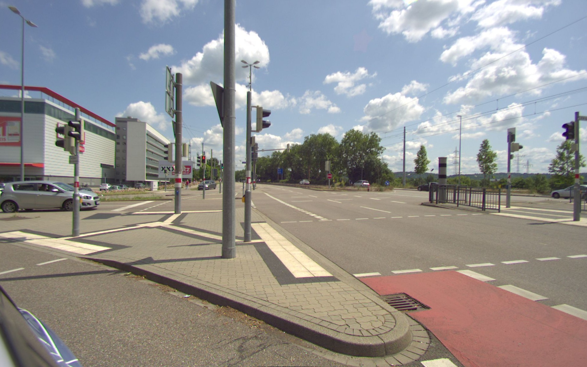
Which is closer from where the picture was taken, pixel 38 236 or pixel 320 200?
pixel 38 236

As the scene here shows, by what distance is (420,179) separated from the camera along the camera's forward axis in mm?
59074

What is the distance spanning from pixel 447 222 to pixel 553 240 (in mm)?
3177

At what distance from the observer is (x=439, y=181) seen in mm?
16727

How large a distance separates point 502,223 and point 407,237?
14.7 ft

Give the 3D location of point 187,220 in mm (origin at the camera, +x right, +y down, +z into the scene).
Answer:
(-4017, 1477, 12087)

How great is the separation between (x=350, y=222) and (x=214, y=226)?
469 cm

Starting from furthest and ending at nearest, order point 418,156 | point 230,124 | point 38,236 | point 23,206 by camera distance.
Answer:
1. point 418,156
2. point 23,206
3. point 38,236
4. point 230,124

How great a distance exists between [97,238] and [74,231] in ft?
6.41

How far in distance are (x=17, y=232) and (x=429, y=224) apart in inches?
507

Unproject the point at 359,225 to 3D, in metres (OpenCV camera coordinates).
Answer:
(2.28, 1.36, 9.92)

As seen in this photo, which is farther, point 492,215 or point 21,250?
point 492,215

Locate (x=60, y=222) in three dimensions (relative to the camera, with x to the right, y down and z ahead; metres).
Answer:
(-8.56, 1.47, 11.40)

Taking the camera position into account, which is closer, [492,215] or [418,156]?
[492,215]

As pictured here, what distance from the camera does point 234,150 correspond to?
555 cm

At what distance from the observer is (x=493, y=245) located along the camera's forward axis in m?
6.59

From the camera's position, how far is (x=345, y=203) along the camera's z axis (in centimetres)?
1872

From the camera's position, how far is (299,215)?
1282 cm

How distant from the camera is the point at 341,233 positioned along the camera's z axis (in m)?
8.56

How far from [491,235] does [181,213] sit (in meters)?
12.4

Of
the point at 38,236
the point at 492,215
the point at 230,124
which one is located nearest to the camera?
the point at 230,124

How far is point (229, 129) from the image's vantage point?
5.57 m

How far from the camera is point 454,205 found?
604 inches
